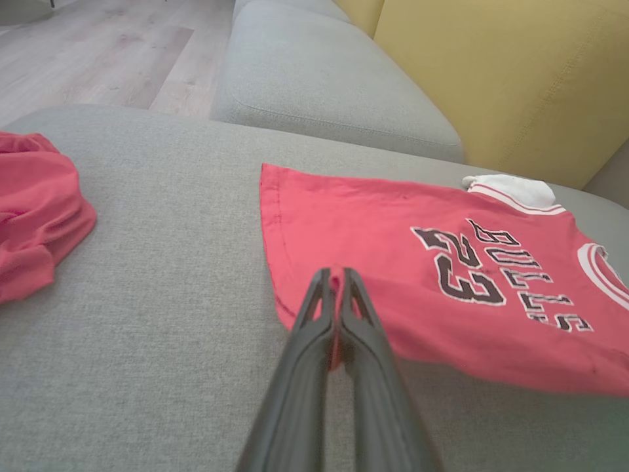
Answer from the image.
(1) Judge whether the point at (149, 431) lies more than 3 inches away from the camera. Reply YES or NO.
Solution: YES
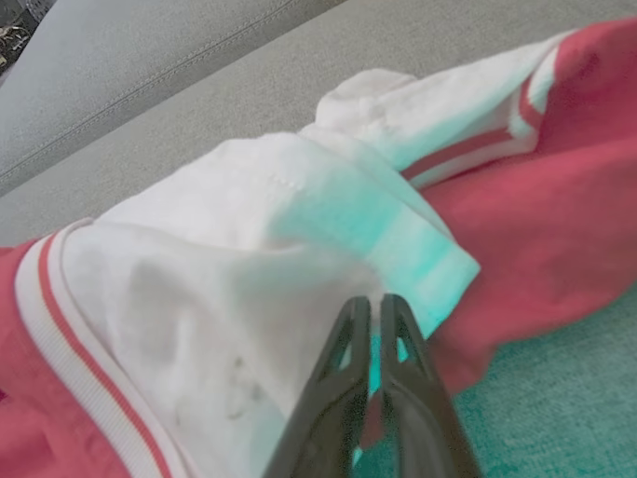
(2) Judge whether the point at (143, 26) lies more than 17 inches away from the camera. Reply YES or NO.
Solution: YES
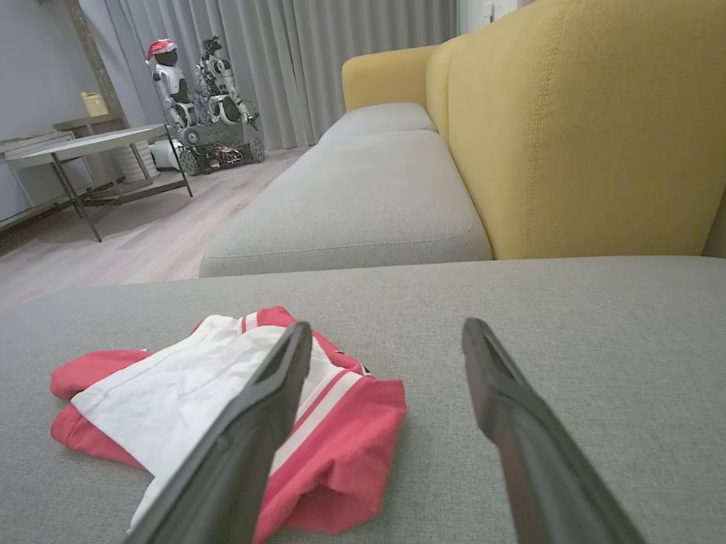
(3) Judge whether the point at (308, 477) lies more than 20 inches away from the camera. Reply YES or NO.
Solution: NO
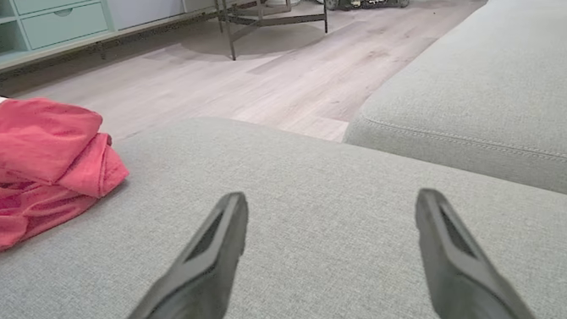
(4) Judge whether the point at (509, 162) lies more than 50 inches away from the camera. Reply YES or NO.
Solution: NO
